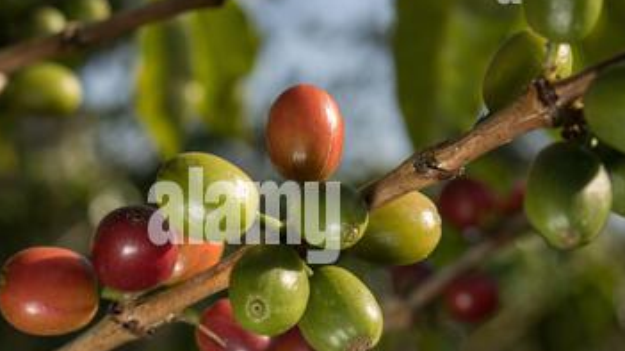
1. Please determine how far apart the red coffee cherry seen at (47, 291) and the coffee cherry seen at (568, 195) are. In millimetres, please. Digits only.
81
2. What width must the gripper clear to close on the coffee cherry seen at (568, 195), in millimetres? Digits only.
12
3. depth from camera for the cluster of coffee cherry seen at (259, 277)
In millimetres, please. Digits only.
218
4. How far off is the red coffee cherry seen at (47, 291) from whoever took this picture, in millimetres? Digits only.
238
